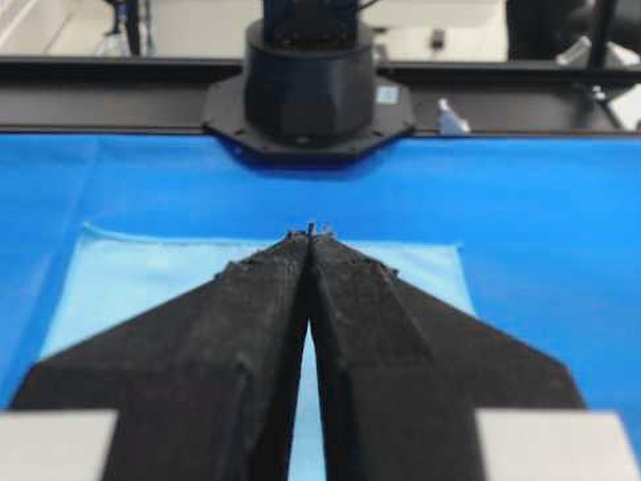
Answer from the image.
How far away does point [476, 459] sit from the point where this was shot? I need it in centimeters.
Estimated at 6.9 centimeters.
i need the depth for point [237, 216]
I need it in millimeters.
Estimated at 661 millimeters.
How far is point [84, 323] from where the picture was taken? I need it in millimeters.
Around 537 millimeters.
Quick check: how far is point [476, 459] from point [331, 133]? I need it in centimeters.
About 66.9 centimeters, straight-line.
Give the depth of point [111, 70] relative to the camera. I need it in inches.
Roughly 34.7 inches.
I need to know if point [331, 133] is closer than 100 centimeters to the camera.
Yes.
